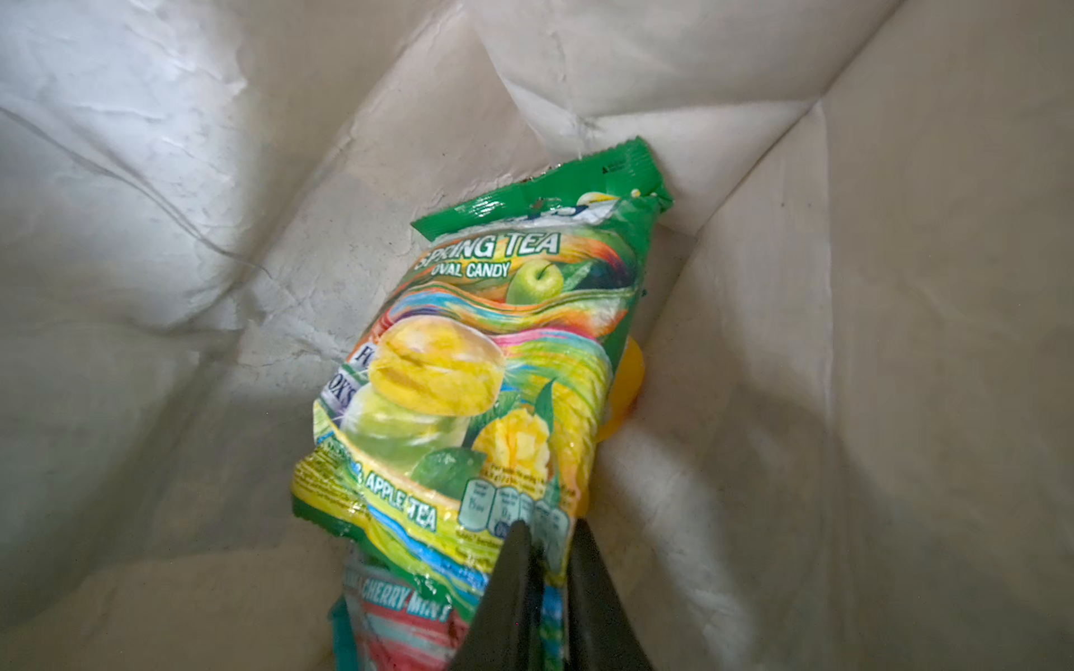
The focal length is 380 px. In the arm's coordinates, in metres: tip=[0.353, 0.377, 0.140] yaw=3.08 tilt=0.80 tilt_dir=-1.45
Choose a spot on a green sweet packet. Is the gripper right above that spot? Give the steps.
Green sweet packet: pixel (483, 378)
Going straight down, the gripper lands at: (545, 540)
Error right in the picture ≈ -0.018 m
Error up in the picture ≈ 0.039 m
Picture right, in the arm's axes = (cos(yaw), sin(yaw)) = (cos(3.08), sin(3.08)) = (-0.998, 0.062)
Picture up, in the arm's axes = (-sin(yaw), cos(yaw)) = (-0.062, -0.998)
Move = error right · picture right + error up · picture up = -0.018 · (-0.998, 0.062) + 0.039 · (-0.062, -0.998) = (0.016, -0.040) m
Target = tip + move = (0.353, 0.377) + (0.016, -0.040) = (0.369, 0.337) m
Length of the move = √(0.016² + (-0.040)²) = 0.043 m
Lined up (within 0.02 m)? 0.043 ≥ 0.02, so no
